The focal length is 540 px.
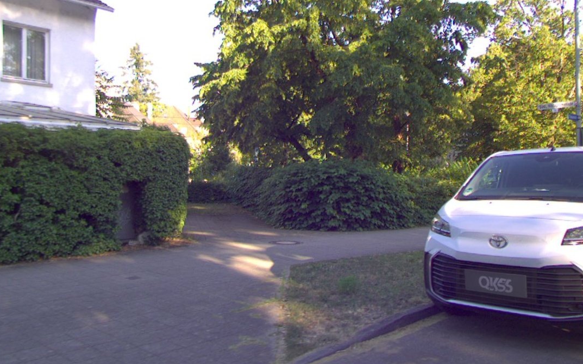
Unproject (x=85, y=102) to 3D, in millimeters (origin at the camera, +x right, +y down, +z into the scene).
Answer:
(-6047, -2254, 15448)

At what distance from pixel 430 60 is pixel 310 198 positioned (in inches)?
269

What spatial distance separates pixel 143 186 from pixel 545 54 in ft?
74.2

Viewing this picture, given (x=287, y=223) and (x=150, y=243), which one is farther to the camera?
(x=287, y=223)

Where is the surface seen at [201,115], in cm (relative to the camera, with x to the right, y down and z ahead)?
(-462, -328, 2738)

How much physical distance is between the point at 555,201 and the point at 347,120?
15.5 meters

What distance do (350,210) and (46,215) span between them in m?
8.64

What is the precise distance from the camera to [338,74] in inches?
608

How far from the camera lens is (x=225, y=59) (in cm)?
1974

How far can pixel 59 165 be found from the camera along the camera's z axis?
31.1 feet

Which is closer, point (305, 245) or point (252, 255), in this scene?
point (252, 255)

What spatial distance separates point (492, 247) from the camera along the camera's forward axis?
5175mm

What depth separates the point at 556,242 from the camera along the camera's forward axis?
16.1ft

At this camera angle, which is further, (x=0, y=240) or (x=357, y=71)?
(x=357, y=71)

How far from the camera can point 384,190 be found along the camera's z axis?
16349mm

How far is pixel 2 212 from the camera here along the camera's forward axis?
8.52m

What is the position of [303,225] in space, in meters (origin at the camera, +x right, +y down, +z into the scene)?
(0.35, 1.20, 15.81)

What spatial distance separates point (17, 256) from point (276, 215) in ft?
30.3

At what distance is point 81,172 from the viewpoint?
31.4 feet

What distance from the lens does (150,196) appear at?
10728 mm

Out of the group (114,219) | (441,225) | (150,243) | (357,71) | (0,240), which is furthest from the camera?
(357,71)

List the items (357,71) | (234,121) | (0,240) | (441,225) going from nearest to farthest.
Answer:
(441,225)
(0,240)
(357,71)
(234,121)

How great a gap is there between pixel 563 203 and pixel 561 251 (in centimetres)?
61
